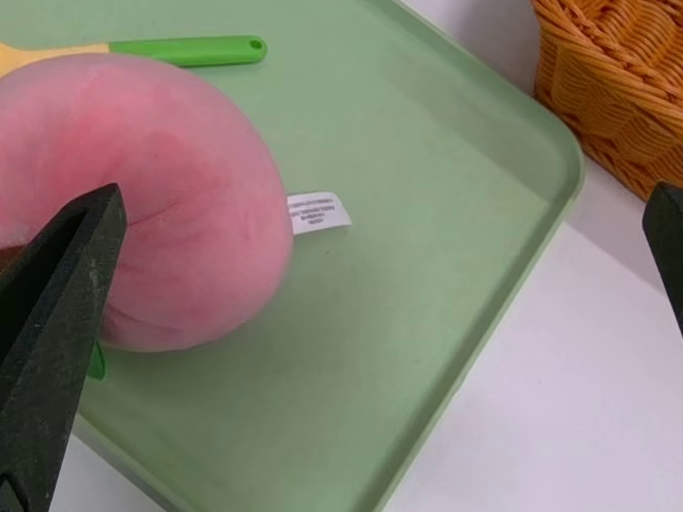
Question: Camera distance of the surface at (376, 128), in cm?
Answer: About 34.8 centimetres from the camera.

Question: Camera distance of the surface at (6, 302), in cm?
Answer: About 8.9 centimetres from the camera.

Question: Camera distance of the surface at (256, 53), in cm?
Answer: About 33.6 centimetres from the camera.

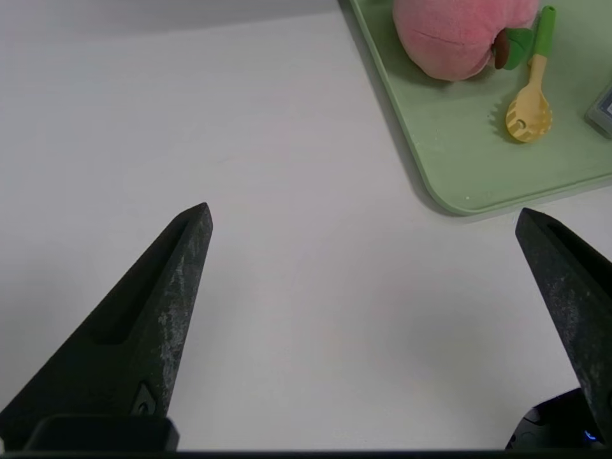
Question: Camera distance of the surface at (396, 294), in cm?
Answer: About 29.3 centimetres from the camera.

Question: Camera distance of the surface at (501, 50), in cm?
Answer: About 30.9 centimetres from the camera.

Question: Camera distance of the surface at (408, 292), in cm?
Answer: About 29.5 centimetres from the camera.

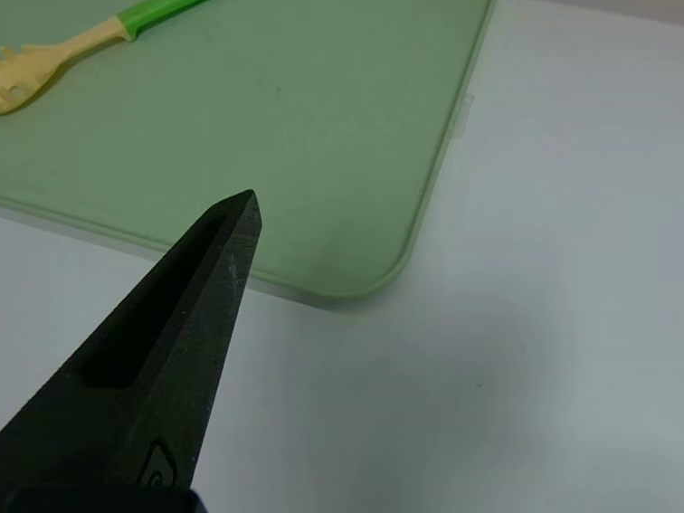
Question: Camera distance of the surface at (409, 248), in cm?
Answer: About 29.3 centimetres from the camera.

Question: Camera distance of the surface at (84, 439), in cm?
Answer: About 7.1 centimetres from the camera.

Question: Camera distance of the surface at (293, 270), in cm?
Answer: About 30.3 centimetres from the camera.

